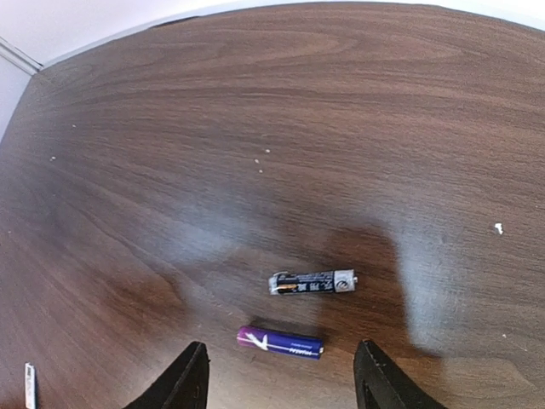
the purple battery at pixel (267,340) offset from gripper (L/R): 0.6 cm left
jaw tips to the purple battery at pixel (267,340) forward along the tool axis: 3.0 cm
